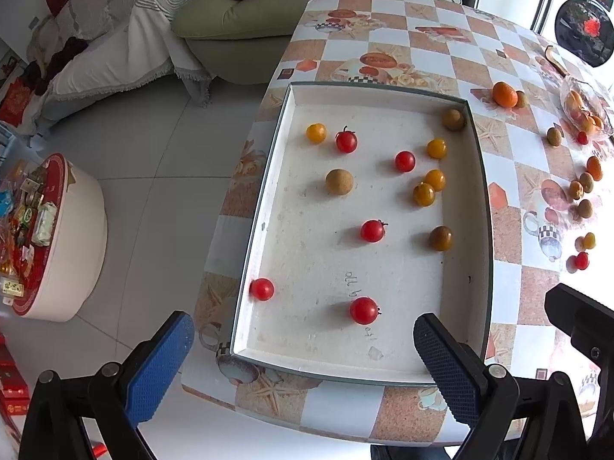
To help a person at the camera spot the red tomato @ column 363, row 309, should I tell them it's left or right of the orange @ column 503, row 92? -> left
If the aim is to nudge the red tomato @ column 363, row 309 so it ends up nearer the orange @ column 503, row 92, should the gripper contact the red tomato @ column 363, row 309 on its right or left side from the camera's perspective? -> left
